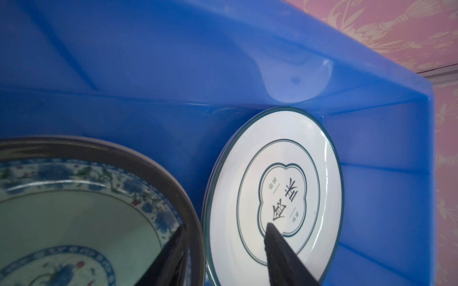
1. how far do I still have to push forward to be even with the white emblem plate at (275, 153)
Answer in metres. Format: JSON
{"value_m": 0.071}
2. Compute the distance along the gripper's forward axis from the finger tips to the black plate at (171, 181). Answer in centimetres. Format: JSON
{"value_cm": 1.6}
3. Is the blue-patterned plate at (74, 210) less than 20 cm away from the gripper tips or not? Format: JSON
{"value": true}
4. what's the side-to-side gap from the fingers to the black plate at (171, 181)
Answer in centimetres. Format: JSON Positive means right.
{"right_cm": -3.3}
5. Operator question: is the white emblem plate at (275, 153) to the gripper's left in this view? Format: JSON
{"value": false}
